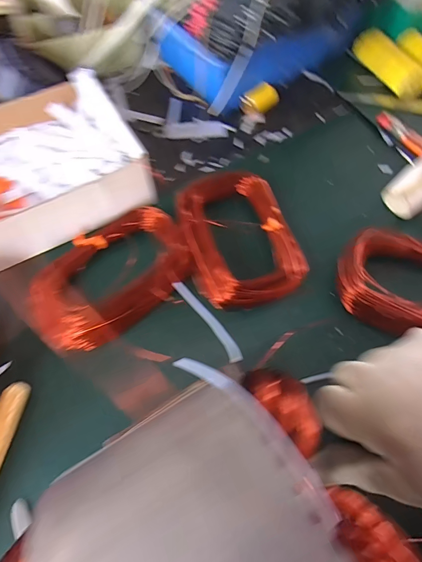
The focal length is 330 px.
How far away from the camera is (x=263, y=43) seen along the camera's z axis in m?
0.45

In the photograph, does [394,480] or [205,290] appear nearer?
[394,480]

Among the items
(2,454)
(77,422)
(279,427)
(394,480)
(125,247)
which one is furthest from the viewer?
(125,247)

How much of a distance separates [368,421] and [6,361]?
1.137 feet

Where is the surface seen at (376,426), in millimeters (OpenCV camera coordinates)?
(88, 78, 178)

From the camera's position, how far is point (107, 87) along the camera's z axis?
0.55 metres

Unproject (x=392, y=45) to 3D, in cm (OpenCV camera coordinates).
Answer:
(28.5, -36.9, 52.2)

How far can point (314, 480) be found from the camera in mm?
135

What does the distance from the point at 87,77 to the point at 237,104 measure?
215 mm

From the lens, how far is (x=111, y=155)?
438mm

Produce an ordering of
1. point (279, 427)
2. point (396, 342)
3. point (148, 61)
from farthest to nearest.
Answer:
point (148, 61) > point (396, 342) > point (279, 427)

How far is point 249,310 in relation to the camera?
14.52 inches

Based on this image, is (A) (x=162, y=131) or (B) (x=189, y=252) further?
(A) (x=162, y=131)

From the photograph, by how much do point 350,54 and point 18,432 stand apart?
2.360 ft

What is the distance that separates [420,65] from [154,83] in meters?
0.42

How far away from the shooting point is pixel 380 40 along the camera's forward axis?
53.1 cm

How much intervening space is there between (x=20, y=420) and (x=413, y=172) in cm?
50.3

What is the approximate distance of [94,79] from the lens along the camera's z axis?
43.4 centimetres

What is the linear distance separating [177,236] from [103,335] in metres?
0.14

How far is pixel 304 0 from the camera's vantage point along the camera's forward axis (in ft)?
1.36

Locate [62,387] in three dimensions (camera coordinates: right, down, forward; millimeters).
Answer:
(-154, 111, 348)

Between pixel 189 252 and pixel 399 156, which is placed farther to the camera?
pixel 399 156

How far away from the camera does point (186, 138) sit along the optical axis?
0.50 metres
